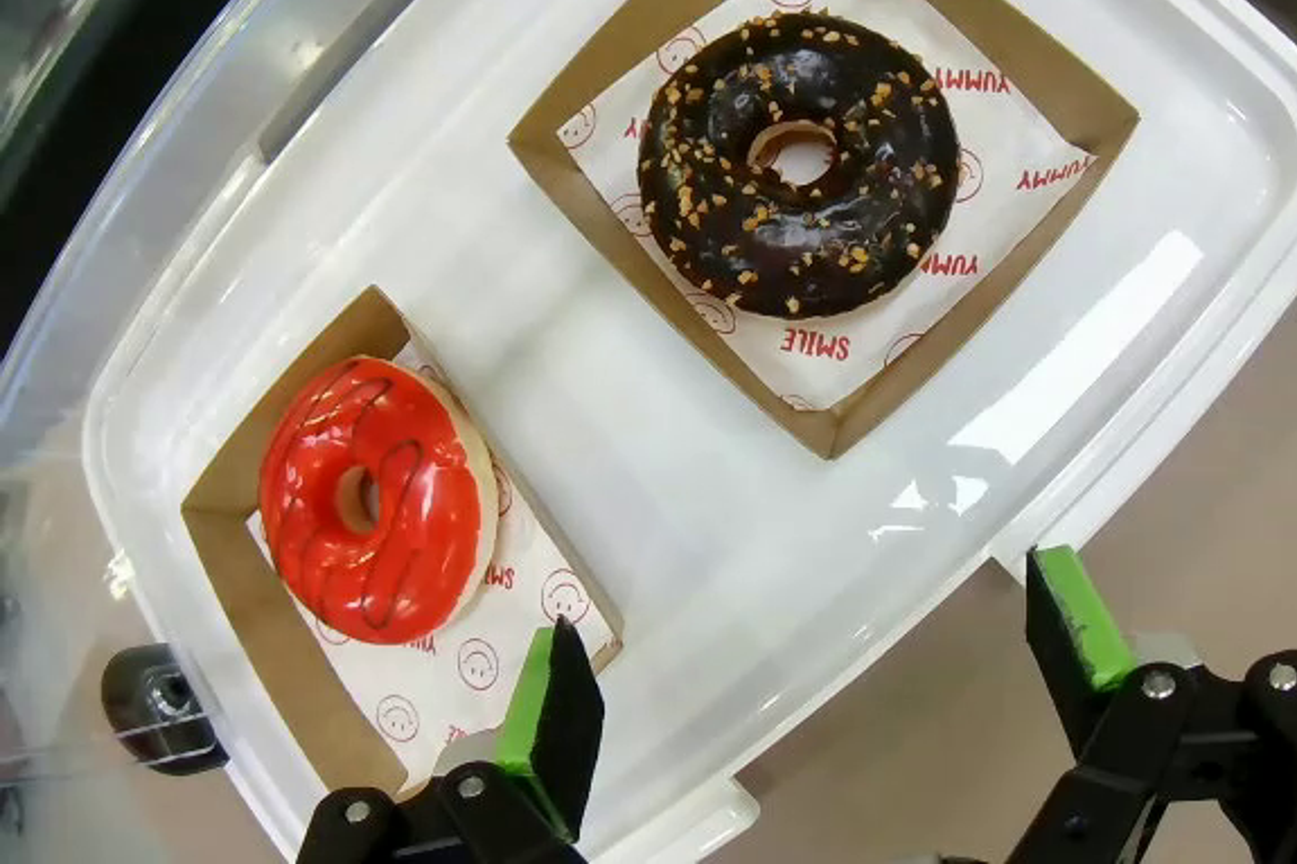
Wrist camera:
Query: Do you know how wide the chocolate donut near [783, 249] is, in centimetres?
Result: 9.1
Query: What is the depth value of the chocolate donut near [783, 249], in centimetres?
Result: 21.6
